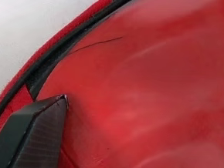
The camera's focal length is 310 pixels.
Estimate how far the point at (220, 110) lies from the table tennis paddle at (218, 86) in the physical scene. I need it in inches.
~0.3 inches.
What is the distance between the camera and the point at (220, 110)? I need it in inches.
~4.0 inches.
Given the table tennis paddle at (218, 86) and the point at (32, 23), return the one closer to the camera.
The table tennis paddle at (218, 86).
Distance between the point at (32, 23) and the point at (20, 122) please
I need it in inches.
~3.0 inches.
What's the camera depth reading for the point at (114, 30)? I need it in inches.
~4.5 inches.
Which one is more in the foreground, the point at (26, 143) or the point at (113, 105)?
The point at (26, 143).
